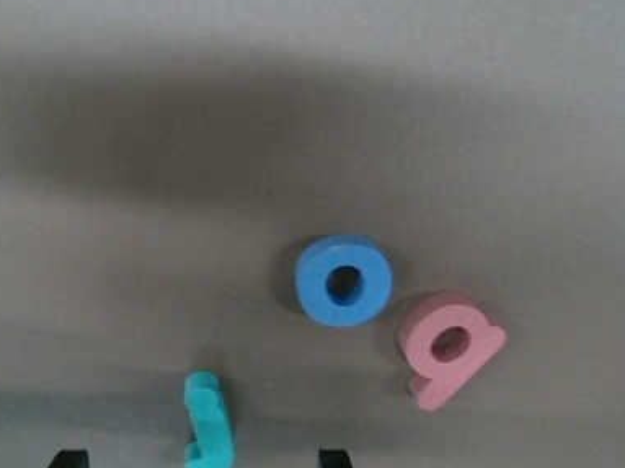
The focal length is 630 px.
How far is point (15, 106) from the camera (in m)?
0.149
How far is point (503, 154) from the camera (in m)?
0.162
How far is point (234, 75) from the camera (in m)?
0.150
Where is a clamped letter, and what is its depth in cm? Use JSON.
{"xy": [449, 339], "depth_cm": 18.0}
